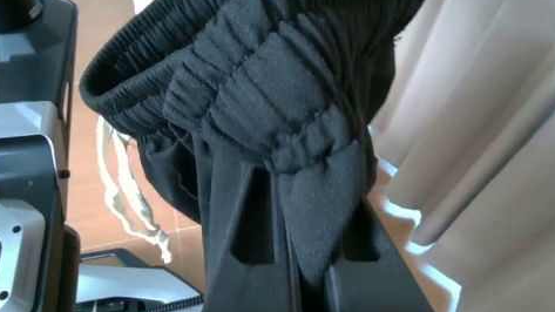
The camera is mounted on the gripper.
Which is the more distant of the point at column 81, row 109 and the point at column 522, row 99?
point at column 81, row 109
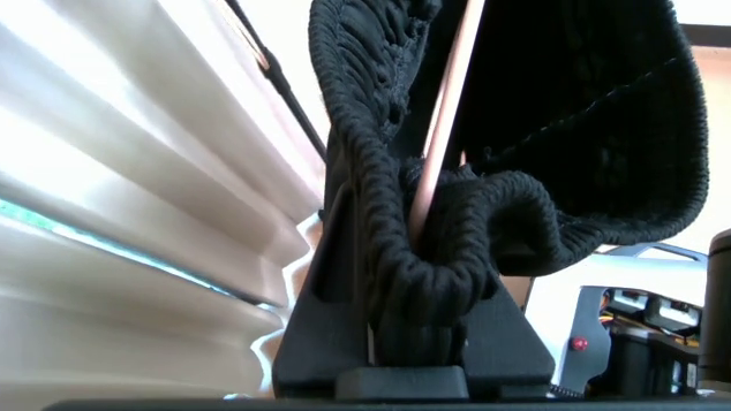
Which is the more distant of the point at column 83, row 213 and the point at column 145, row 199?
point at column 145, row 199
